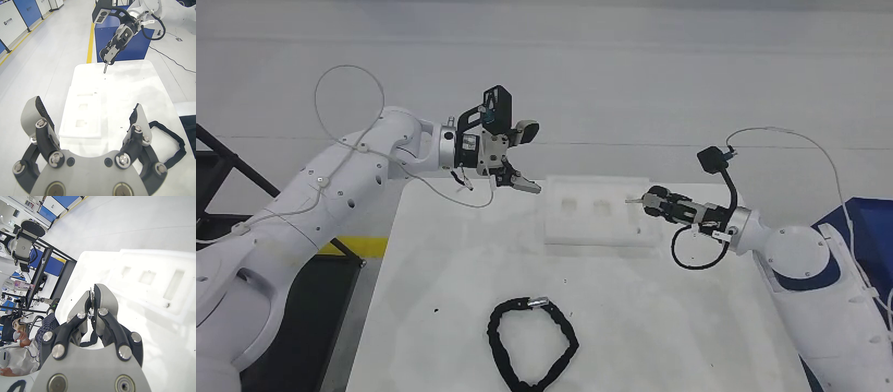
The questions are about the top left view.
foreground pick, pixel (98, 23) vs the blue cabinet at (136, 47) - Pixel (98, 23)
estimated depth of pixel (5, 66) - 1.92 m
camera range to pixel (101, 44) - 0.70 m
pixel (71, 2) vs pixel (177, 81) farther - Pixel (71, 2)
